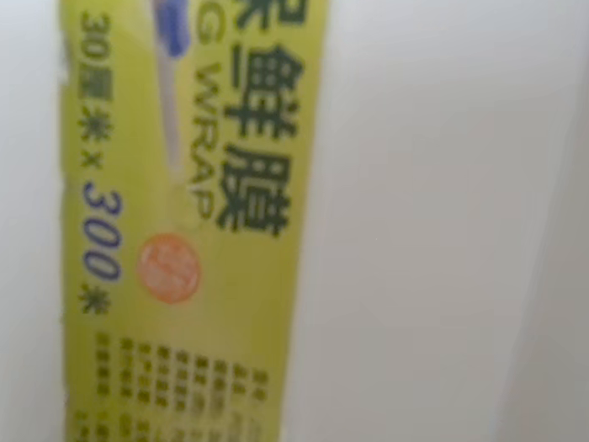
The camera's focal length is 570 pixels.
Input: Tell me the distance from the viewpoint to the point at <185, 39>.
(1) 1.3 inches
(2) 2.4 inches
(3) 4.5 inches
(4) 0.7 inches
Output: (2) 2.4 inches
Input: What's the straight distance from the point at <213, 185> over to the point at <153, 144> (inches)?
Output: 0.3 inches
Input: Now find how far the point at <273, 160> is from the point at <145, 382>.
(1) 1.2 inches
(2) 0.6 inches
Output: (1) 1.2 inches
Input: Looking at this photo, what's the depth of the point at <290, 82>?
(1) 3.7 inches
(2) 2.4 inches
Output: (2) 2.4 inches
